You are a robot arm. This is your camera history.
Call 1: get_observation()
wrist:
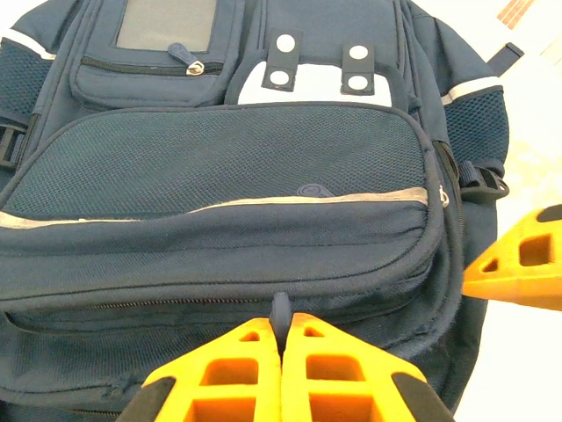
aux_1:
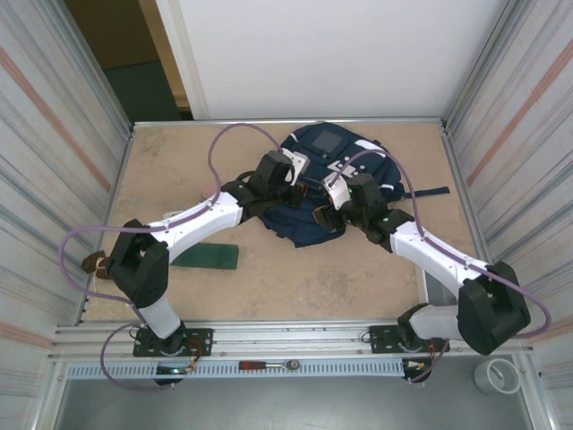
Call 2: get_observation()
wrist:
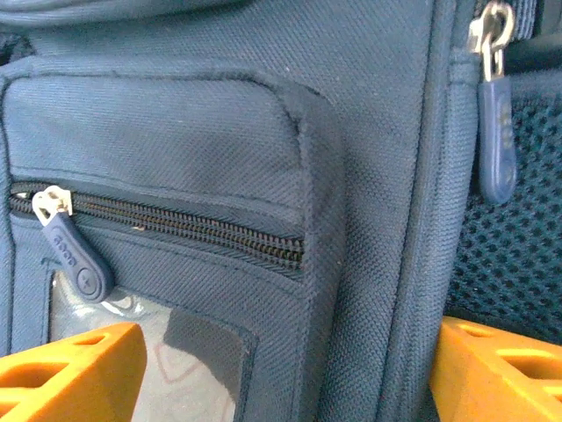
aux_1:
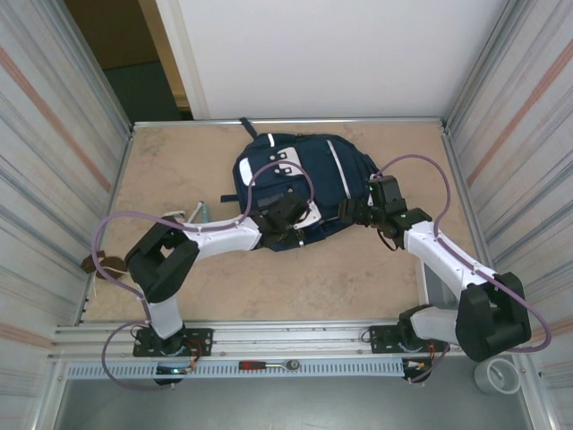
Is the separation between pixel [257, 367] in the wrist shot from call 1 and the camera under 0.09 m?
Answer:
yep
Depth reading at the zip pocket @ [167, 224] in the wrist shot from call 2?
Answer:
I'd estimate 0.099 m.
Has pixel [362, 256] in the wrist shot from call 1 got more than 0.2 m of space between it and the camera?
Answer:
nope
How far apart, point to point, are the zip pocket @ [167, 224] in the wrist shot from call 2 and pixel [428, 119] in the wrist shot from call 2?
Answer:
Just about 0.074 m.
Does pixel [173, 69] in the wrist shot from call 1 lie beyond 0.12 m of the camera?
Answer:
yep
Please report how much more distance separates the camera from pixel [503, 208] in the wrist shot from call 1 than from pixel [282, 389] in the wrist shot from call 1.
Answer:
Around 0.273 m deeper.
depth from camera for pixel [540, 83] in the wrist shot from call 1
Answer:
That's 0.419 m.
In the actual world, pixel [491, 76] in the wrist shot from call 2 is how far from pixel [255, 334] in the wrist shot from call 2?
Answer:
0.084 m
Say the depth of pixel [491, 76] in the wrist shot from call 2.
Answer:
It's 0.075 m away.
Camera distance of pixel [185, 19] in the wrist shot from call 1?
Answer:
Approximately 0.292 m.
